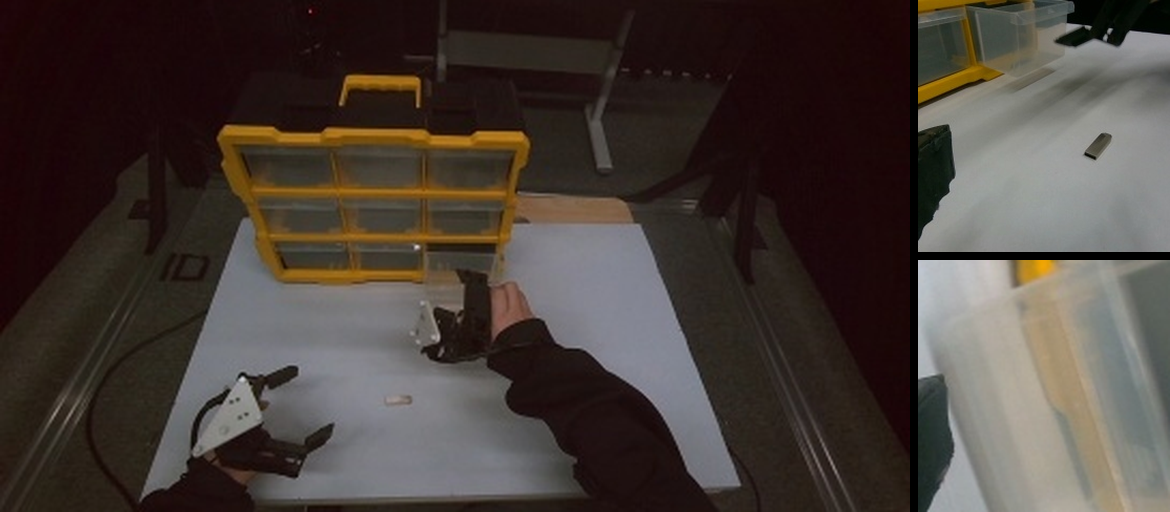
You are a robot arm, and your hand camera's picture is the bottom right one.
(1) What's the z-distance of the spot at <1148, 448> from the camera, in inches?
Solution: Around 4.4 inches.
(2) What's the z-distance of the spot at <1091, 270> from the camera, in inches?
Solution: Around 4.1 inches.
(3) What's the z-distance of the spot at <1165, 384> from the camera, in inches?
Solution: Around 7.2 inches.
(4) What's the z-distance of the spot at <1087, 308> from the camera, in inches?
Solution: Around 4.2 inches.
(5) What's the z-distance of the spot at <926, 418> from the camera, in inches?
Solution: Around 2.9 inches.
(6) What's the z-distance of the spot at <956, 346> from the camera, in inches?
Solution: Around 7.5 inches.
